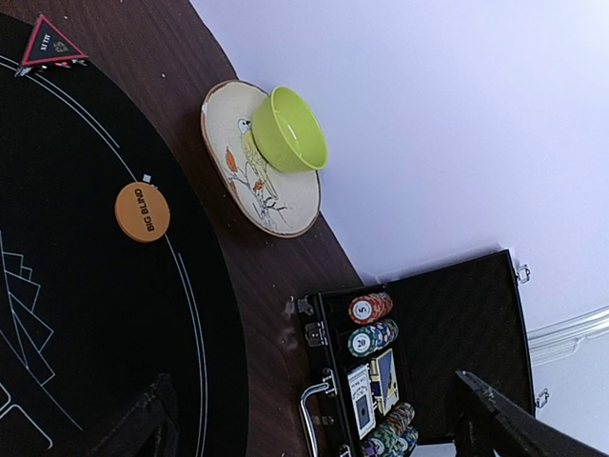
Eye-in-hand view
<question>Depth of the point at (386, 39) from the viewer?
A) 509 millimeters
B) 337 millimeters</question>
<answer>B</answer>
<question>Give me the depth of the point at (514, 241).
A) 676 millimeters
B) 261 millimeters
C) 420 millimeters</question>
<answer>C</answer>
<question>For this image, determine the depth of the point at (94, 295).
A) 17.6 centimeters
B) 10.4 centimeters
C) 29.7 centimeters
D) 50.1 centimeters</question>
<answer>A</answer>
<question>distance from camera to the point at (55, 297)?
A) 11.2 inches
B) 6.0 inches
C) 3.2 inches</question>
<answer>B</answer>
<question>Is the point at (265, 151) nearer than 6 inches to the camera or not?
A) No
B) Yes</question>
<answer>A</answer>
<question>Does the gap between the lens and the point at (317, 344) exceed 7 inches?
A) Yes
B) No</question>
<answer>A</answer>
